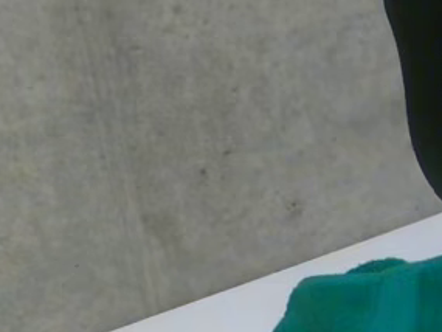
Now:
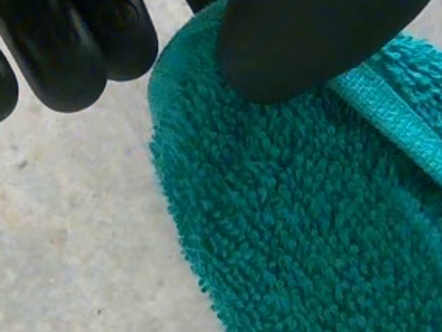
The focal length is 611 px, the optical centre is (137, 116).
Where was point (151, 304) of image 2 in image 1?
[25, 93]
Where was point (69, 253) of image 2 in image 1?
out of view
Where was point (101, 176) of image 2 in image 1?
out of view
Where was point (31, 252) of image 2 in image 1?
out of view
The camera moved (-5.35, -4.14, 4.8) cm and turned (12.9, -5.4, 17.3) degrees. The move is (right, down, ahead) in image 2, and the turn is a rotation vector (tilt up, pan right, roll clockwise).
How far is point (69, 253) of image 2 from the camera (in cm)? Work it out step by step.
Same point in image 1: out of view, so can't triangulate
Depth ≈ 63.2 cm
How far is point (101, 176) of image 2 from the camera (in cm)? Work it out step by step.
Same point in image 1: out of view, so can't triangulate
Depth ≈ 66.0 cm
